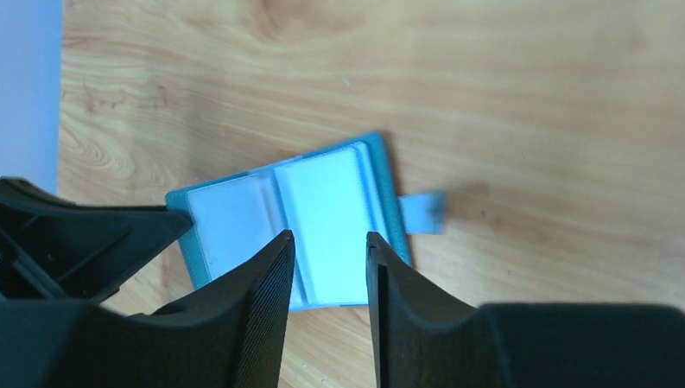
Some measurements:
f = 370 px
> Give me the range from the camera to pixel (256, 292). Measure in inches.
3.5
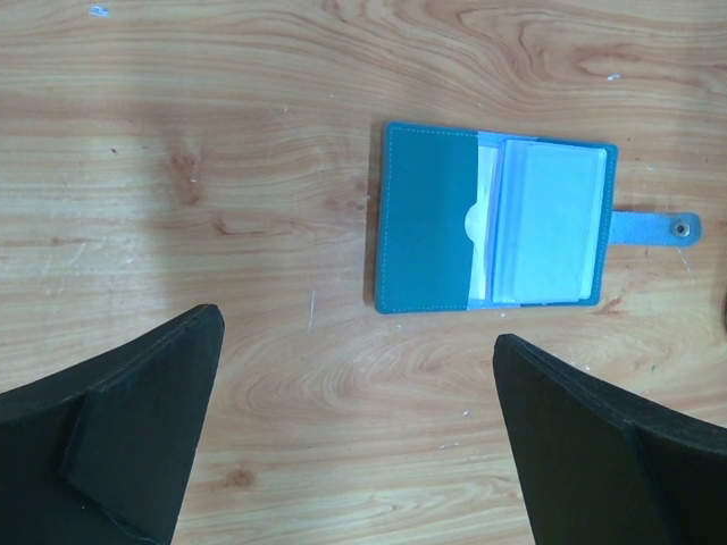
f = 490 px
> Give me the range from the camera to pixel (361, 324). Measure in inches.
11.1
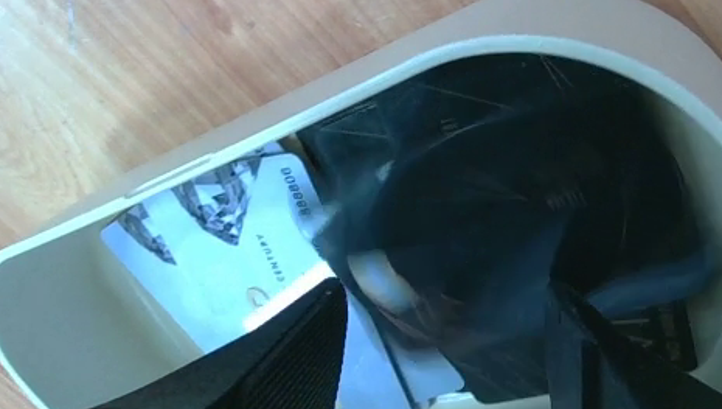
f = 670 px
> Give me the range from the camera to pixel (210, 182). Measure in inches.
6.8
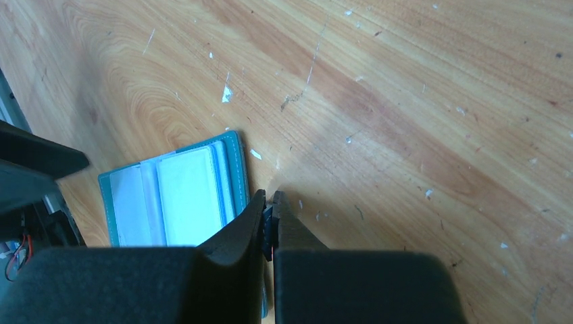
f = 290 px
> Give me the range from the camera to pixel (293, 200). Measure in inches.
5.9
